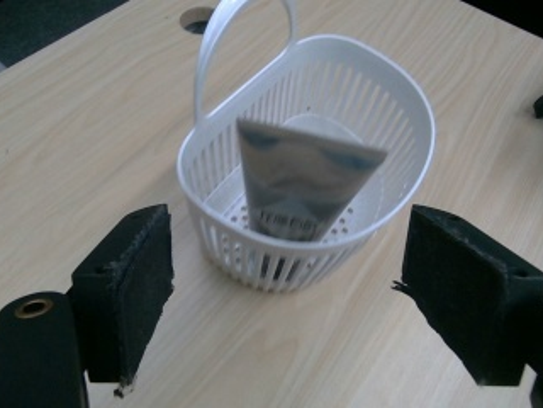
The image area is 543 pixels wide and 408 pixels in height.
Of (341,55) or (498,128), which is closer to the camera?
(341,55)

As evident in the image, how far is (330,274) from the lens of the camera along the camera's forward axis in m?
0.263

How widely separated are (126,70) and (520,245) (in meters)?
0.384

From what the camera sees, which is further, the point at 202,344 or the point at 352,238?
the point at 202,344

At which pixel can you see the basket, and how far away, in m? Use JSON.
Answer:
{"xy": [406, 109], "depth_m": 0.242}

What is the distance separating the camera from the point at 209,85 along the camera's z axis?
35.6 centimetres

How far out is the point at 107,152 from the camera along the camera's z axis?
1.010ft

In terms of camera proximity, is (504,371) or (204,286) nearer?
(504,371)

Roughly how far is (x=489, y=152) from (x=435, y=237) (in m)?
0.310

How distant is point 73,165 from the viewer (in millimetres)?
298

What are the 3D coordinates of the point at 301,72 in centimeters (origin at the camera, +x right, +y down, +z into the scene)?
(2.1, -9.3, 26.2)

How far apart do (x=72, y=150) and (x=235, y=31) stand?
0.703 feet

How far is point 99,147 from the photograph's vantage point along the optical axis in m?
0.310

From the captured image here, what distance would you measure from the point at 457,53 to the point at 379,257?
273mm

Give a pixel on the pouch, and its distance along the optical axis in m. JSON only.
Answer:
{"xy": [304, 182], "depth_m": 0.167}

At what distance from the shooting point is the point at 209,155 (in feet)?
0.744

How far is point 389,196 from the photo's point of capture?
0.829ft

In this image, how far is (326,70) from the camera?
267 millimetres

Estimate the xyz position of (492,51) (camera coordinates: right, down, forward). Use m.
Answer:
(0.247, -0.170, 0.419)
